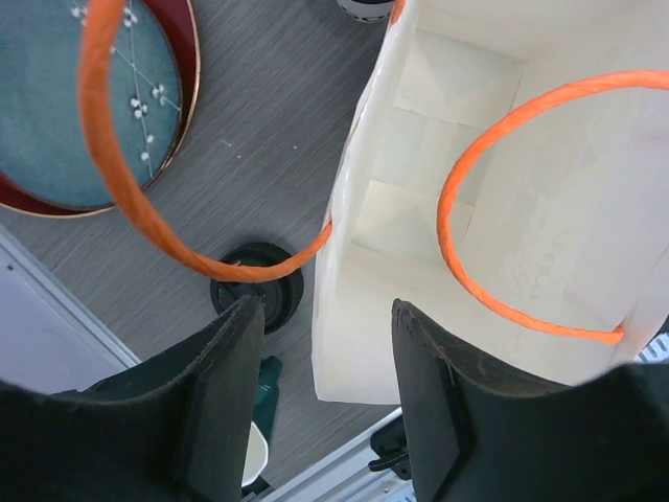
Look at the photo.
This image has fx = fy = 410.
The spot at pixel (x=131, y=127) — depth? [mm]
382 millimetres
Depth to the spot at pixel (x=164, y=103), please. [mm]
368 millimetres
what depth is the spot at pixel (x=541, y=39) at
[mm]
350 millimetres
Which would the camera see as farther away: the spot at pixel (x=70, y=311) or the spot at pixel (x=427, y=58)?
The spot at pixel (x=70, y=311)
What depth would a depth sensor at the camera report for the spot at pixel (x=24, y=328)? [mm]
456 millimetres
